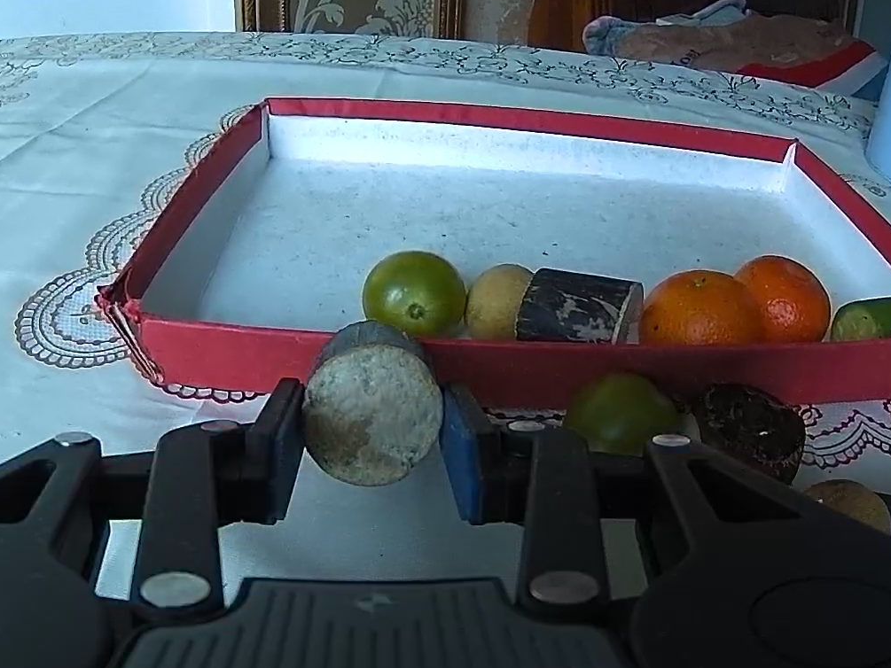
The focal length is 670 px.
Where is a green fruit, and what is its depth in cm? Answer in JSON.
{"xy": [415, 291], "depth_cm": 21.2}
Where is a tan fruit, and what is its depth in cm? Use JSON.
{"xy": [494, 299], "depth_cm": 21.5}
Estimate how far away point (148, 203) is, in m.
0.320
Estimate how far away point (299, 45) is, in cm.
62.1
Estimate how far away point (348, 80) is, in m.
0.499
